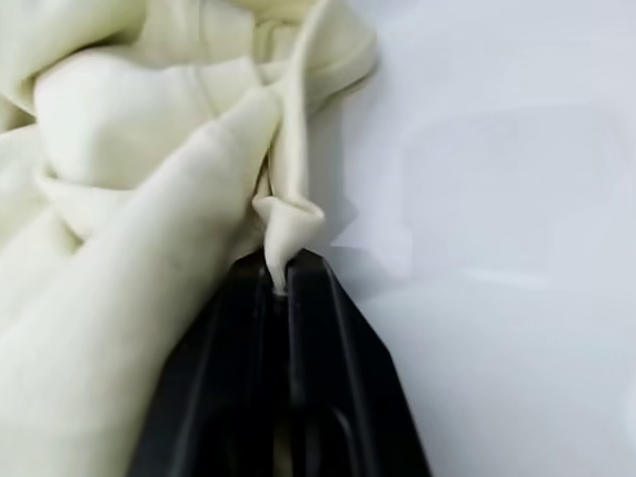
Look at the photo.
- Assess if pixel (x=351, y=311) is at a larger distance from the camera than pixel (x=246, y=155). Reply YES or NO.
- NO
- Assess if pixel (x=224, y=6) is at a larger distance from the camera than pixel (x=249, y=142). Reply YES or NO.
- YES
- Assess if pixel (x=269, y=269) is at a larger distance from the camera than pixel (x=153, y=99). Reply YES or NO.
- NO
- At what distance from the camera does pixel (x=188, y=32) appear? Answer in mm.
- Pixel (x=188, y=32) sits about 111 mm away.
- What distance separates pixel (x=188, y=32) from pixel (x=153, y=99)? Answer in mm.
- Looks like 33 mm.
